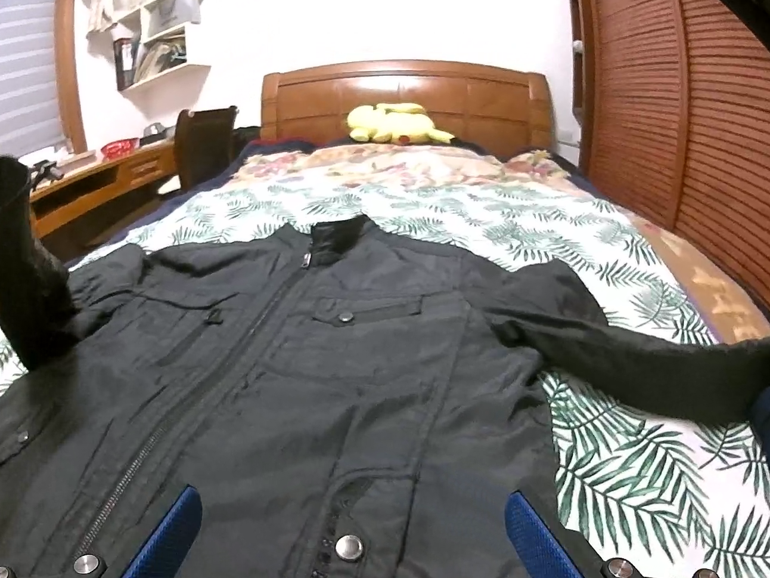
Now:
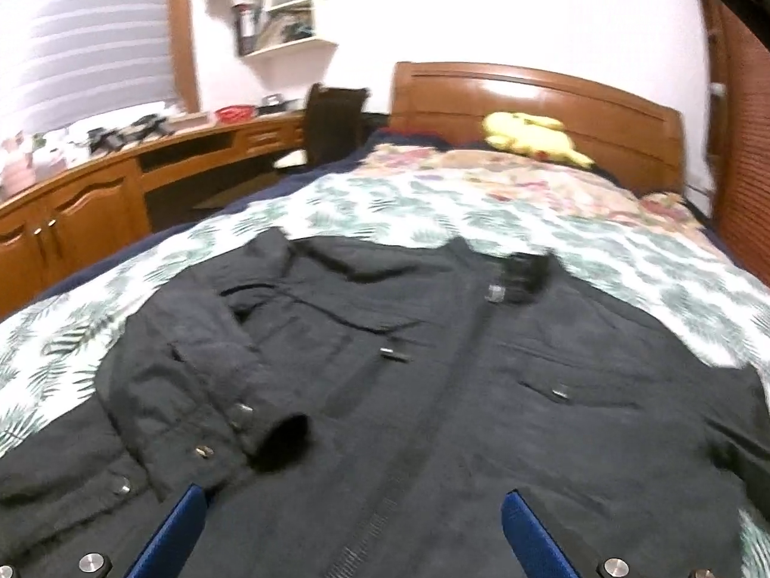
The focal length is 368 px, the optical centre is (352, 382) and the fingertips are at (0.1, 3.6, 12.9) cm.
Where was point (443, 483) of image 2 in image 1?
[227, 392]
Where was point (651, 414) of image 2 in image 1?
[432, 317]
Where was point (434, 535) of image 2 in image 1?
[209, 423]
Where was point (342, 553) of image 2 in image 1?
[145, 442]
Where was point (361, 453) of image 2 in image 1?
[174, 383]
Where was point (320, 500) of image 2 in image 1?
[139, 414]
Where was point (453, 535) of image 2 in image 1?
[223, 421]
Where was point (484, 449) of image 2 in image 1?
[267, 367]
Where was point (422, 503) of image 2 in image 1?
[207, 405]
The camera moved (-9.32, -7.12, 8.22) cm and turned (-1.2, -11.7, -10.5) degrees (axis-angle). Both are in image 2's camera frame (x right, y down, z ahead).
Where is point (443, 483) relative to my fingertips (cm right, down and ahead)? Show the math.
Match in image 1: (227, 392)
Lens distortion: too large to triangulate
Depth ≈ 20.8 cm
Right of the camera ≈ 5.4 cm
Down from the camera ≈ 6.0 cm
From the fingertips = (right, down, depth) - fingertips = (5.4, 6.0, 20.8) - (0.1, 3.6, 12.9) = (5.3, 2.4, 7.9) cm
Between the fingers? no
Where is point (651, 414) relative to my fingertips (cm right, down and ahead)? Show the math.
Match in image 1: (432, 317)
Lens distortion: too large to triangulate
Depth ≈ 22.3 cm
Right of the camera ≈ 24.0 cm
Down from the camera ≈ 2.6 cm
From the fingertips = (right, down, depth) - fingertips = (24.0, 2.6, 22.3) - (0.1, 3.6, 12.9) = (23.9, -1.0, 9.4) cm
Between the fingers? no
